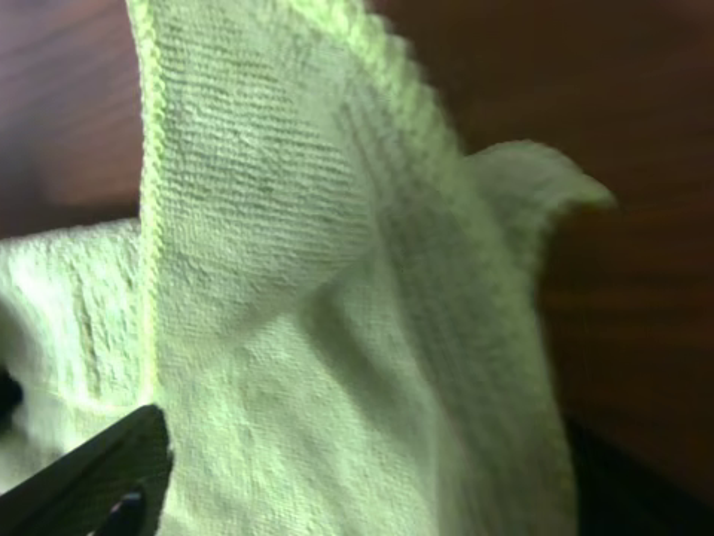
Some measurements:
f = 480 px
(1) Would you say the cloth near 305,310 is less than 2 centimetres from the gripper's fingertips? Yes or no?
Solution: No
